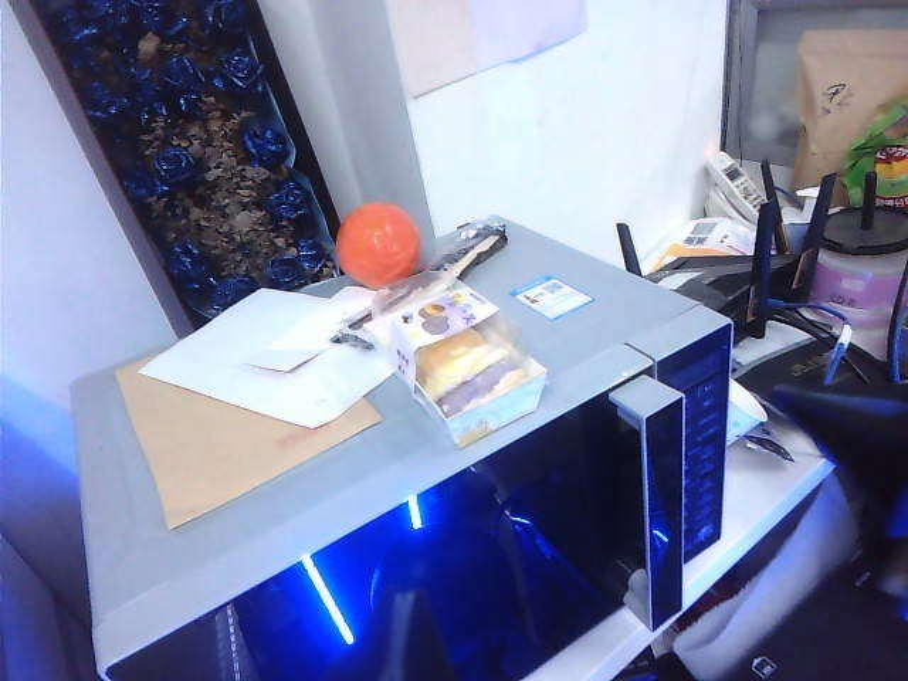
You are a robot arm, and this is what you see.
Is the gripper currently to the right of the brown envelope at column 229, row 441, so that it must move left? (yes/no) yes
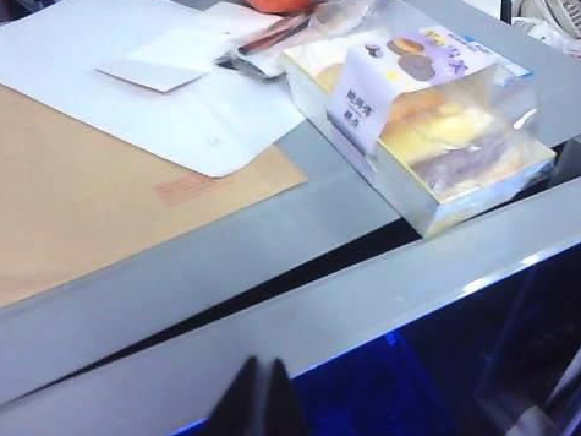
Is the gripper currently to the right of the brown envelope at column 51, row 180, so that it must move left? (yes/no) yes
